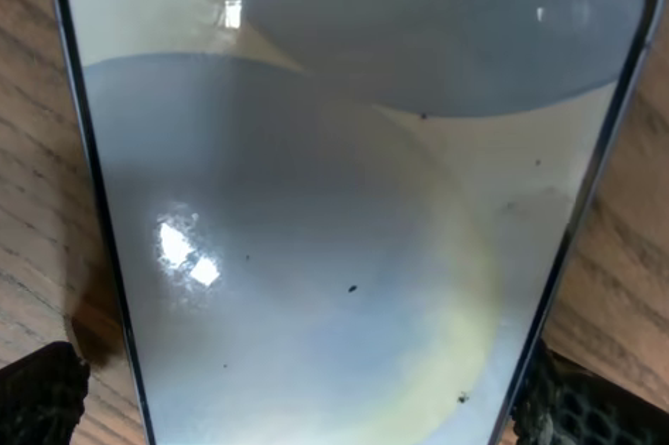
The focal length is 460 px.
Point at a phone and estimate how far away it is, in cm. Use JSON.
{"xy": [352, 106], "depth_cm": 6.5}
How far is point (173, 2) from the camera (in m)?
0.059
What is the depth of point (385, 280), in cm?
7.8
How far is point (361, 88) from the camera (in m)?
0.063
